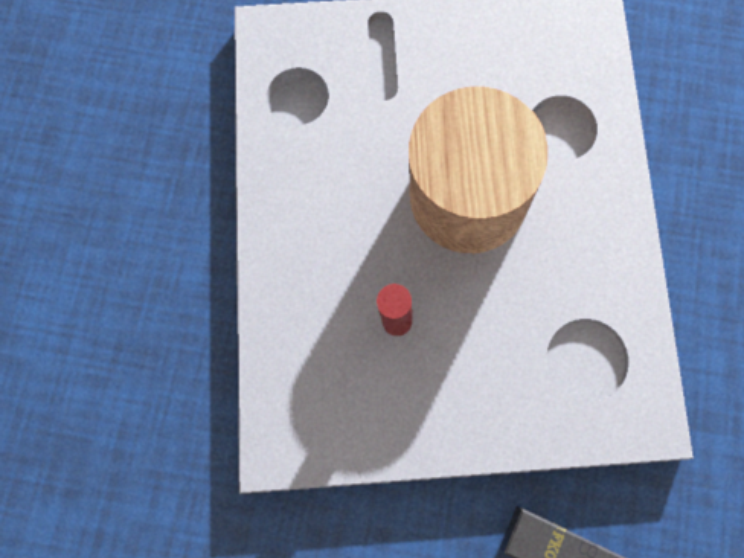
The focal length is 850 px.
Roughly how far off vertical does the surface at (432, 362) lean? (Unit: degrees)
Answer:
90 degrees.
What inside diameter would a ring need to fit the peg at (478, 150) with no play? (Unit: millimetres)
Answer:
48 mm.
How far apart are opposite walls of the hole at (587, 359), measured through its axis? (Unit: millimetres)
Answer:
32 mm.
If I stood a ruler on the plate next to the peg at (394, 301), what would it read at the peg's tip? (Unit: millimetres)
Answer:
45 mm.
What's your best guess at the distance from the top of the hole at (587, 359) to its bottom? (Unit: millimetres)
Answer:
6 mm.
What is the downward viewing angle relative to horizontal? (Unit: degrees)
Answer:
78 degrees.
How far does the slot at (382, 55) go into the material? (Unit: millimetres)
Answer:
7 mm.
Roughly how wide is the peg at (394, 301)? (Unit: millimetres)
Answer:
12 mm.
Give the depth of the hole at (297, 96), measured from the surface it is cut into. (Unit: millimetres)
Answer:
11 mm.
